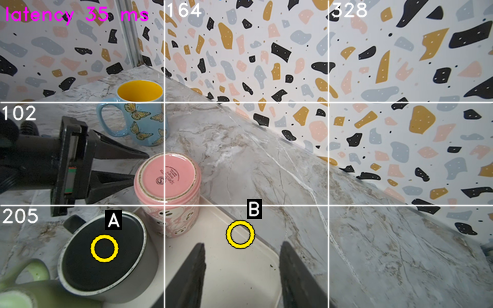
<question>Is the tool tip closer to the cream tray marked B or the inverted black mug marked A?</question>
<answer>the inverted black mug</answer>
